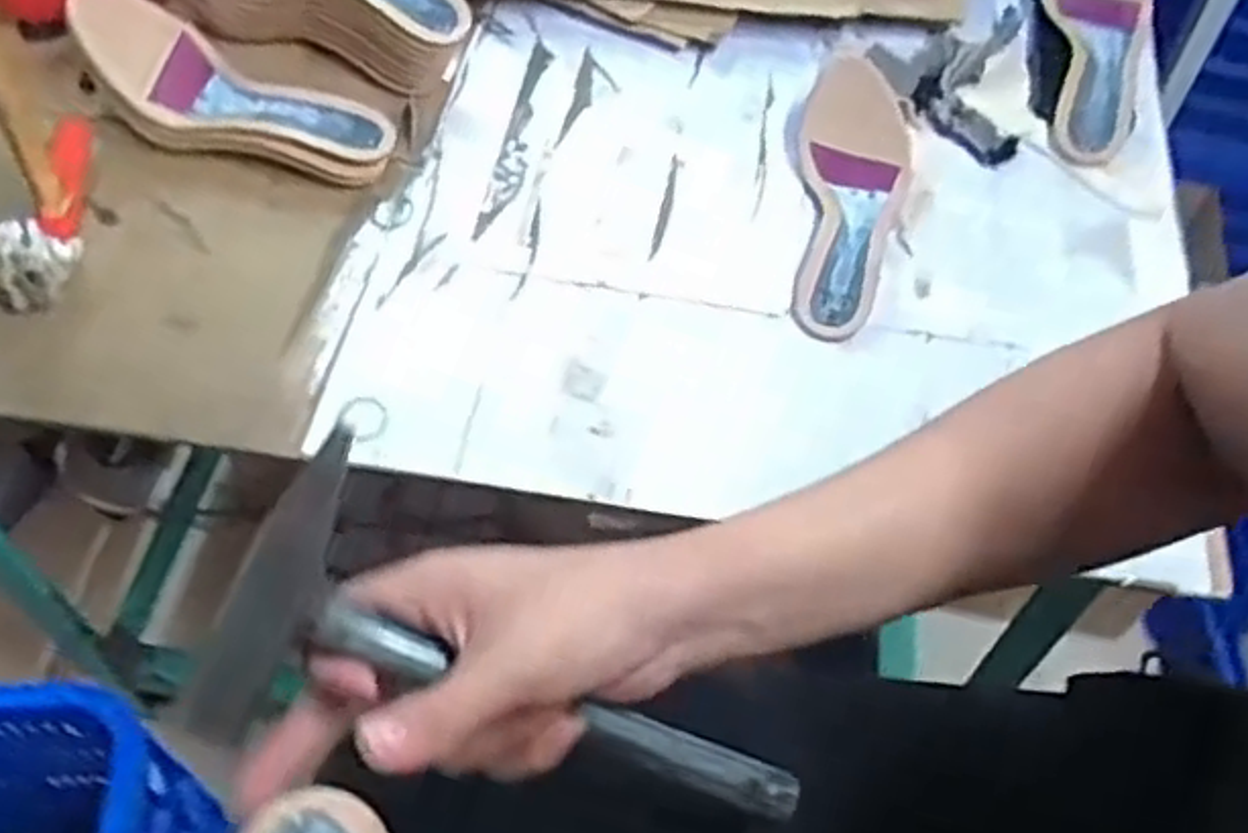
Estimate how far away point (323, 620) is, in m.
0.42
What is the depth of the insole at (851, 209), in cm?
80.0
